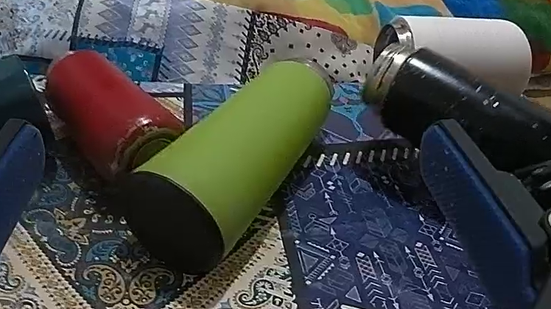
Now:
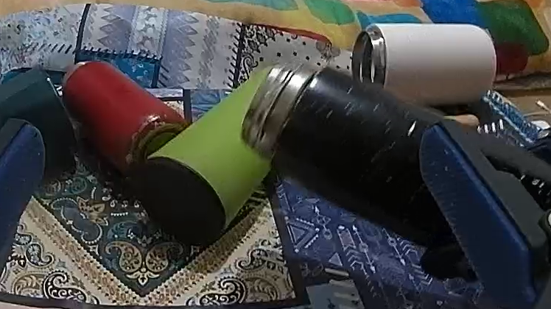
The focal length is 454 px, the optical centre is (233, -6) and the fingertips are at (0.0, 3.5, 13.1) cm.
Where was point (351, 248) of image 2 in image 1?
[371, 281]
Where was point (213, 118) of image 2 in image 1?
[217, 119]
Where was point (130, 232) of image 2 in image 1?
[112, 254]
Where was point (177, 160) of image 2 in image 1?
[165, 175]
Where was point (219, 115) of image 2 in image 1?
[224, 116]
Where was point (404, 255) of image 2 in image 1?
[432, 289]
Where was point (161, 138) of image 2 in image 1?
[153, 146]
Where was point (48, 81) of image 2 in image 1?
[24, 72]
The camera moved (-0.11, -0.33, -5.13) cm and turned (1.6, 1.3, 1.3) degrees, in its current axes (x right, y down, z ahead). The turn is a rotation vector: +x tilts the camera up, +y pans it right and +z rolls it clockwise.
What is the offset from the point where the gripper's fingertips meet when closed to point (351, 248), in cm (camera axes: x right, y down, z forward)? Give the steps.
Match in image 1: (371, 281)
Lens distortion: too large to triangulate
Depth ≈ 25.4 cm
Right of the camera ≈ 7.7 cm
Down from the camera ≈ 16.6 cm
From the fingertips = (right, down, depth) - fingertips = (7.7, 16.6, 25.4) - (0.0, 3.5, 13.1) = (7.7, 13.1, 12.3) cm
If I closed now, would that point be between the fingertips? no
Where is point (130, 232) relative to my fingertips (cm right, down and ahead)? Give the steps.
Match in image 1: (112, 254)
Lens distortion: too large to triangulate
Depth ≈ 26.2 cm
Right of the camera ≈ -6.8 cm
Down from the camera ≈ 15.6 cm
From the fingertips = (right, down, depth) - fingertips = (-6.8, 15.6, 26.2) - (0.0, 3.5, 13.1) = (-6.8, 12.1, 13.1) cm
If I closed now, would that point be between the fingertips? no
